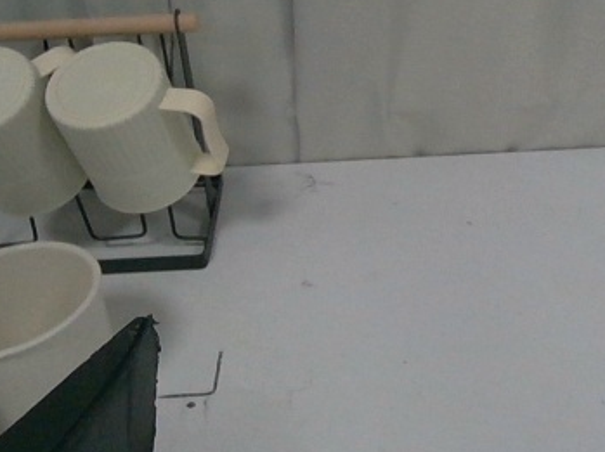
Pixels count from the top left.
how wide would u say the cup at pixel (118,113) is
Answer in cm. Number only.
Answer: 8.5
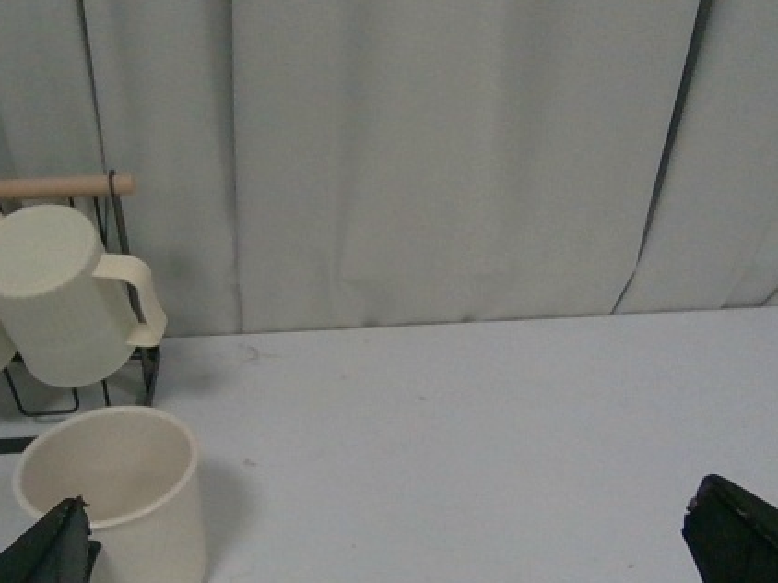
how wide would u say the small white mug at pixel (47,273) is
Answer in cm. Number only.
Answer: 8.9
